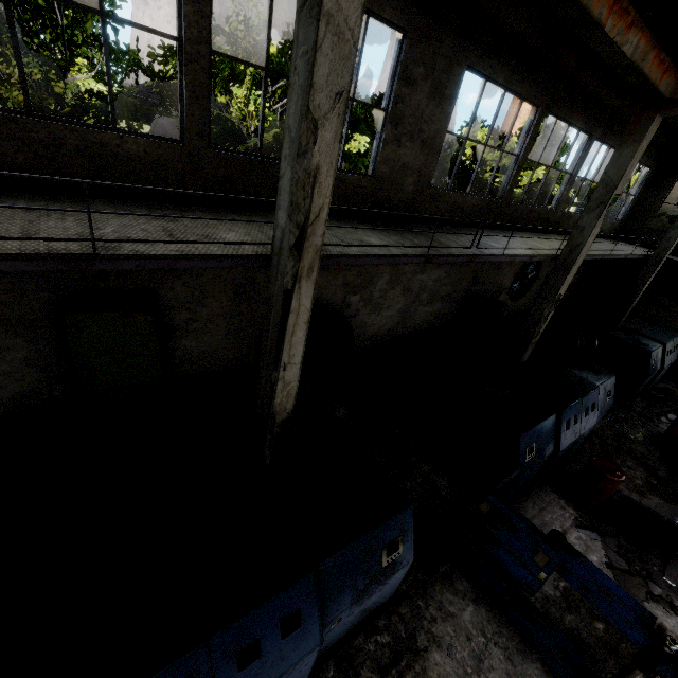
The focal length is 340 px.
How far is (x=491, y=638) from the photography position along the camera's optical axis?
4746 millimetres

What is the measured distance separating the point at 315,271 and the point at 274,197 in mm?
3139

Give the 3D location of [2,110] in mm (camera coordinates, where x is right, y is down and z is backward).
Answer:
(-4201, -2852, -4234)

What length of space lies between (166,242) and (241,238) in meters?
1.25

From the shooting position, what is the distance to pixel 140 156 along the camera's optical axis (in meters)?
5.18

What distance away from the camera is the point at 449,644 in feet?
15.0

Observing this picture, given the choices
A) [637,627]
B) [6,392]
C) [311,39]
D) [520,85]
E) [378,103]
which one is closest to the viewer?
[311,39]

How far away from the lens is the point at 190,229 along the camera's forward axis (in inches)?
185

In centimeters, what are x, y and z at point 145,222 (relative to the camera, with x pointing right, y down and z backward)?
(-260, -156, -456)

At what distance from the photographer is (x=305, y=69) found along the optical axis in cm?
329

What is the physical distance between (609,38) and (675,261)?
15.0 m

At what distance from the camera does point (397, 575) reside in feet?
14.4

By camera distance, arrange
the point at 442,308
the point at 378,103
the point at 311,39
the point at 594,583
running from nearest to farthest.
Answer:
the point at 311,39 < the point at 594,583 < the point at 442,308 < the point at 378,103

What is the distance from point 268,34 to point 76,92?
295 inches

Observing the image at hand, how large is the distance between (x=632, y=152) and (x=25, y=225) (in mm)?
11828

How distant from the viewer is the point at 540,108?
992 cm

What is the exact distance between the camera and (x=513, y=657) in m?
4.61

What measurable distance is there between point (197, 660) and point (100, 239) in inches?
150

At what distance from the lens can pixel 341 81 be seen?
3.40 metres

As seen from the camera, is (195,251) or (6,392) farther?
(6,392)

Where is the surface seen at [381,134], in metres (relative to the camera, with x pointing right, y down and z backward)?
(0.94, -4.49, -7.43)

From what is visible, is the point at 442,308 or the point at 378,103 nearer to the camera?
the point at 442,308

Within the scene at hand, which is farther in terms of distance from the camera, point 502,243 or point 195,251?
point 502,243
